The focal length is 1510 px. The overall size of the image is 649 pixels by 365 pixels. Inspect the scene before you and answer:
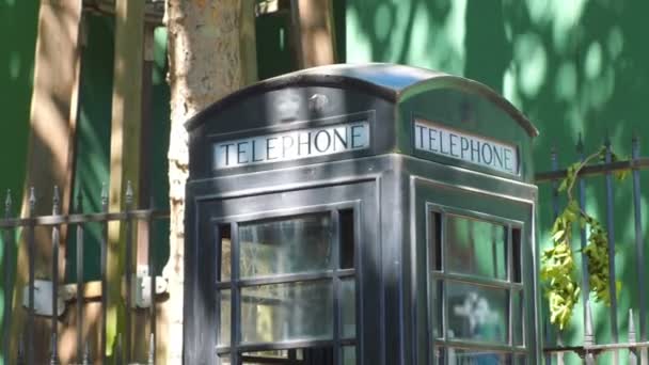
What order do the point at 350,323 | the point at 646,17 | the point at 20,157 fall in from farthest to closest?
the point at 20,157 > the point at 646,17 > the point at 350,323

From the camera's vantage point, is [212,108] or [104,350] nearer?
[212,108]

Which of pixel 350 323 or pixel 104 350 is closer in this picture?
pixel 350 323

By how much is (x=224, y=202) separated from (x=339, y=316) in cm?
70

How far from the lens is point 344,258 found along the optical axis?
5570 millimetres

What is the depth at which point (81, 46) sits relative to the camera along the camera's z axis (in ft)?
37.0

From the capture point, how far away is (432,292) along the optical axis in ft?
18.0

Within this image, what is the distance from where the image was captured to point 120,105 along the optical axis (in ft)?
33.9

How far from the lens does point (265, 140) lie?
579 centimetres

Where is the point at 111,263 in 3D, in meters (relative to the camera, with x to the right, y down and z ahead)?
(-1.42, 0.54, 10.04)

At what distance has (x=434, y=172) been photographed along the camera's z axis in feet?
18.4

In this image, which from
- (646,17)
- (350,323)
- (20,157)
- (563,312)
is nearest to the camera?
(350,323)

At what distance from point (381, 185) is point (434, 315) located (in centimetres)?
51

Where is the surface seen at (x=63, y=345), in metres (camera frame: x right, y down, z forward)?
(-1.80, 1.12, 10.40)

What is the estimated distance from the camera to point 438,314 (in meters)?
5.51

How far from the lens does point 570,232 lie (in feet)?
23.2

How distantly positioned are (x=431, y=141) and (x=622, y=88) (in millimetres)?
3173

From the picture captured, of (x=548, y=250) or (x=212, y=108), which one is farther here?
(x=548, y=250)

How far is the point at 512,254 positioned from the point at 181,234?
2.19m

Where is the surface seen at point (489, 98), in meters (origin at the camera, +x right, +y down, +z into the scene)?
(0.65, -0.33, 5.96)

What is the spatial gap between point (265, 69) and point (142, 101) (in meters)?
0.98

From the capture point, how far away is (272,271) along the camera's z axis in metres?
5.68

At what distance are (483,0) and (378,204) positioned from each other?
163 inches
